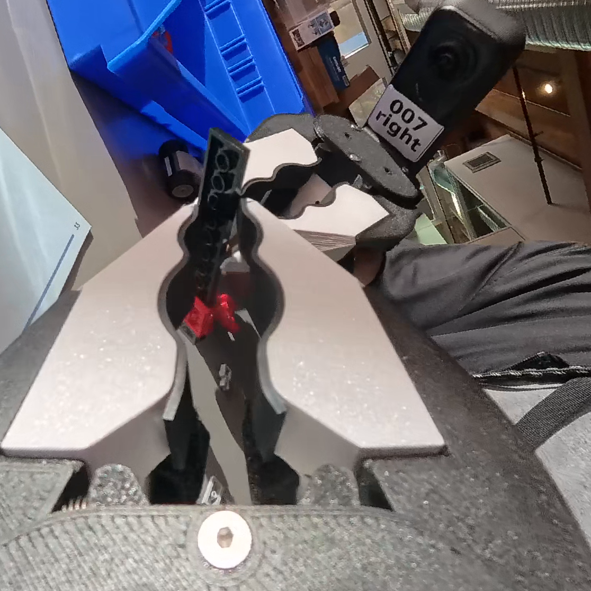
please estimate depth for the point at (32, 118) roughly 16.6 cm
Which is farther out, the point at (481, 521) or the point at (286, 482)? the point at (286, 482)
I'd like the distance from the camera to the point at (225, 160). roughly 12.5 cm
